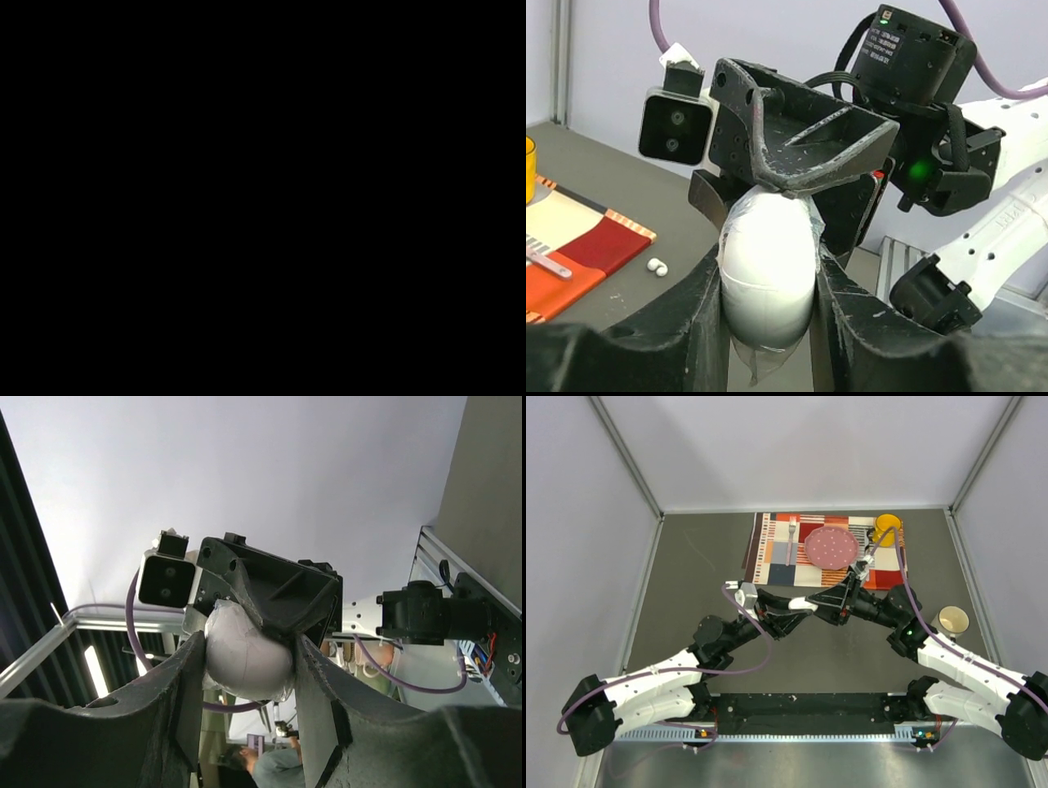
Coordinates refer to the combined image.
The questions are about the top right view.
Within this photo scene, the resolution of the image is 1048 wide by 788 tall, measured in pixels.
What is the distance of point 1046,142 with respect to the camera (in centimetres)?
35.3

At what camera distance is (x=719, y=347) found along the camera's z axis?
0.317ft

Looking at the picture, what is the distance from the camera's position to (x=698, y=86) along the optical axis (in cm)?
26.1

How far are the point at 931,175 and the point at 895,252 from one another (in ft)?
1.65

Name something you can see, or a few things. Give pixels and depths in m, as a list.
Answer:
- charging case (765, 252): 0.108 m

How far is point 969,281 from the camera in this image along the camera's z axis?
1.437 feet

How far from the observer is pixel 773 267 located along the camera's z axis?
0.348ft

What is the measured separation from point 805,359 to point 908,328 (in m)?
0.46

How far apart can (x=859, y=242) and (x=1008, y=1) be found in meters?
0.57

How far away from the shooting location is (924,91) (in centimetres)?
25.6

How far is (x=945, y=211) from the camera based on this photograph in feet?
1.00

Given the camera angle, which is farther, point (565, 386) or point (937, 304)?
point (937, 304)

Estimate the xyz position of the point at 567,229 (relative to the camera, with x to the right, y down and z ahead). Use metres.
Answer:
(-0.305, 0.046, 0.565)

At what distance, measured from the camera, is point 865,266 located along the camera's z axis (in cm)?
71.1

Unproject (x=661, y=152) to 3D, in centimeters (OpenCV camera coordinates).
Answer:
(-7.9, -2.8, 26.3)

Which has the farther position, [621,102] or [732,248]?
[621,102]

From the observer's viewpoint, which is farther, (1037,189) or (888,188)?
(888,188)

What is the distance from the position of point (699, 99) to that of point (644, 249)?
37.8 centimetres
